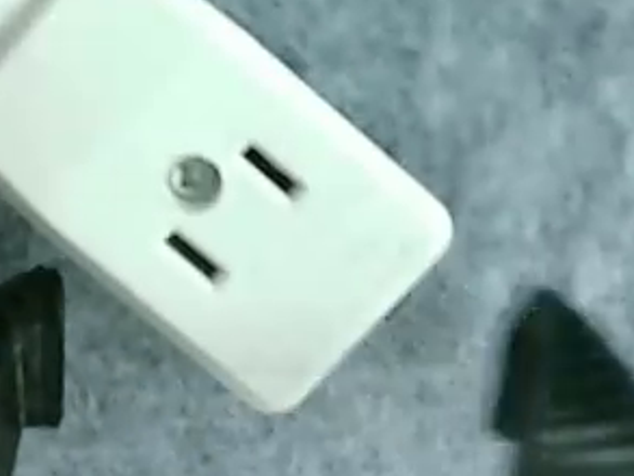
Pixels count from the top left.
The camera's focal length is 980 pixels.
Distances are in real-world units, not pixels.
Q: Please compute the straight-line distance between the point at (x=464, y=100) and the point at (x=572, y=191).
A: 2.2 cm
Q: Tell me the distance from the camera to the point at (x=107, y=345).
[1] 28.3 cm
[2] 14.2 cm
[3] 56.4 cm
A: 2
Q: Tell me if the point at (x=464, y=100) is beyond 8 cm from the camera.
[1] Yes
[2] No
A: 1
Q: Give me the depth of the point at (x=539, y=191).
[1] 7.4 cm
[2] 3.6 cm
[3] 15.1 cm
A: 3
Q: Check whether the distance from the camera to the point at (x=165, y=342) is below 6 cm.
[1] No
[2] Yes
A: 1
Q: What distance separates the point at (x=572, y=191) from the camera?
[1] 15.2 cm
[2] 10.2 cm
[3] 4.6 cm
[4] 6.8 cm
A: 1
Q: how far away is the point at (x=589, y=301) from the camera in this shot
[1] 4.6 cm
[2] 29.5 cm
[3] 8.6 cm
[4] 15.9 cm
A: 4
Q: I'd like to know the distance between the point at (x=107, y=345) and the point at (x=589, y=301).
[1] 12.0 cm
[2] 19.9 cm
[3] 7.3 cm
[4] 33.0 cm
A: 3
